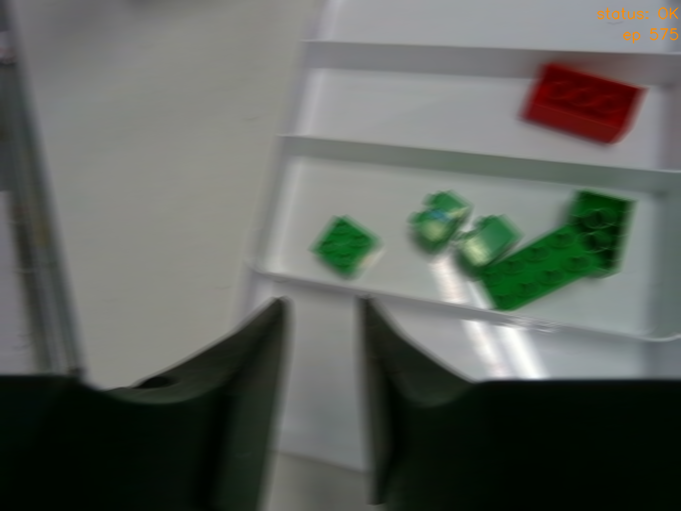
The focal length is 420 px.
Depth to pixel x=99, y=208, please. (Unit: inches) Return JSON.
{"answer_in": 14}
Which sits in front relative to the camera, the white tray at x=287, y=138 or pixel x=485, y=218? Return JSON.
{"answer": "pixel x=485, y=218"}
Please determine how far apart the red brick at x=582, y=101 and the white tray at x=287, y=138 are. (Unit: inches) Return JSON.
{"answer_in": 8}
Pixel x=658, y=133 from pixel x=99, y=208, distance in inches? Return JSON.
{"answer_in": 17}
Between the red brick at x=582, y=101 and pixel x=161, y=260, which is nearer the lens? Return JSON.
{"answer": "red brick at x=582, y=101"}
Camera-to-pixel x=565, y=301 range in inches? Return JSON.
{"answer_in": 11}
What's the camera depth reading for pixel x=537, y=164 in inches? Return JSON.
{"answer_in": 11}
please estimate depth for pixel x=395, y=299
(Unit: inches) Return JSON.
{"answer_in": 11}
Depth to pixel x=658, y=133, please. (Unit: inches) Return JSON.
{"answer_in": 11}
